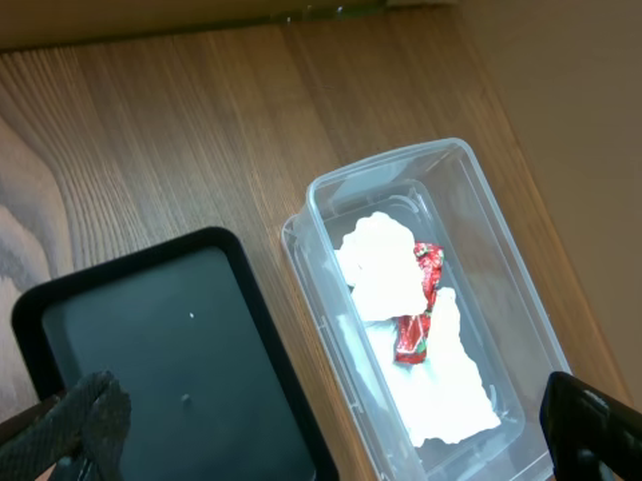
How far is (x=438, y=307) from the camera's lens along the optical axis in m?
0.474

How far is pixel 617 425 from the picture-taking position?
68 millimetres

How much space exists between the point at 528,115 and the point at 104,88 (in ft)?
1.682

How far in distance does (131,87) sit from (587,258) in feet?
1.902

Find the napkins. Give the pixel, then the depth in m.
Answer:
(373, 254), 0.458 m

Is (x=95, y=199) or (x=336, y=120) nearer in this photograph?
(x=95, y=199)

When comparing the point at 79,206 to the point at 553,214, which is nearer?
the point at 79,206

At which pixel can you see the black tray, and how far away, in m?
[174, 349], 0.398 m

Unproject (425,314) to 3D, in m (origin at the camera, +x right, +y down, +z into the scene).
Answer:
(0.108, 0.076, 0.441)

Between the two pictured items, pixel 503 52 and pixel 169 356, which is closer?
pixel 169 356

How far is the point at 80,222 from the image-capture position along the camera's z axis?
40.2cm

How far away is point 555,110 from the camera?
20.99 inches

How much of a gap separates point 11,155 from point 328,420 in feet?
1.262

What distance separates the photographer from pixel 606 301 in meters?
0.546

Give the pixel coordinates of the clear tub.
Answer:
[494,213]

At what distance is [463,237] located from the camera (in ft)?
1.587

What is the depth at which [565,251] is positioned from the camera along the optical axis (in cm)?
57.7

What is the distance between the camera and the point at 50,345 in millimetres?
370

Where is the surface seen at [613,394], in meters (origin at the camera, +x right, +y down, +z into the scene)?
(0.378, 0.200, 0.544)

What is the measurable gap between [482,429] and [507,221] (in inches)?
10.23
